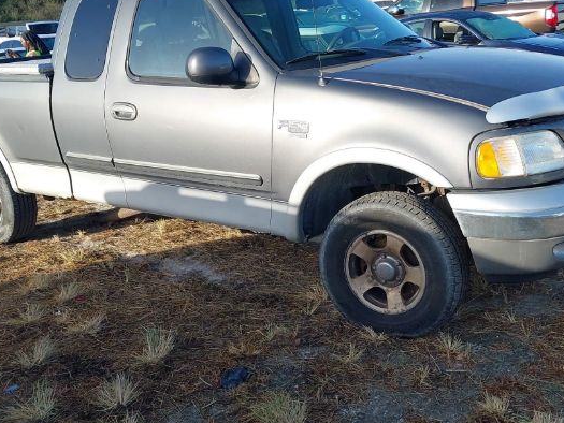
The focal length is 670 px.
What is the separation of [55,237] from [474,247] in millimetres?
3994

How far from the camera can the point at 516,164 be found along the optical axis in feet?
10.1

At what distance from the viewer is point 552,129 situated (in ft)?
10.2

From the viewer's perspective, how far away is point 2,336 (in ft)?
13.5

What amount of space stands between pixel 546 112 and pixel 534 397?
4.28 ft

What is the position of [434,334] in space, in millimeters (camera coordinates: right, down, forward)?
(833, 670, 3642)

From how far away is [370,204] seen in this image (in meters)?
3.47

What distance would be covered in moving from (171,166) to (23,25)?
84.3 feet

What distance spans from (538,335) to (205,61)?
2317 mm

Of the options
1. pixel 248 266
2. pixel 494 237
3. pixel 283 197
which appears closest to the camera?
pixel 494 237

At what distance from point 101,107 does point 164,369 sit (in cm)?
185

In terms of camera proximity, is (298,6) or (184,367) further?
(298,6)

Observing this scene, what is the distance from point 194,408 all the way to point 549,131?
6.96 feet

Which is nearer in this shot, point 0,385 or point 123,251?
point 0,385

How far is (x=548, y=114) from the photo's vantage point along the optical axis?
3.06 m

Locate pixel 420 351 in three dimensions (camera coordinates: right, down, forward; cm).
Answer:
(73, 73, 350)

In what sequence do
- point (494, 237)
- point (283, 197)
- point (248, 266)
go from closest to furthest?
point (494, 237)
point (283, 197)
point (248, 266)

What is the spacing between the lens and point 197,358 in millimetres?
3645

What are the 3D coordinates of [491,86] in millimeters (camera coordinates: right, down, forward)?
(1028, -614, 3255)

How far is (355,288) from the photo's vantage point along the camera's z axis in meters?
3.63

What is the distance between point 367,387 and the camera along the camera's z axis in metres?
3.23

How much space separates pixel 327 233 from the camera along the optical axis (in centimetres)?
364
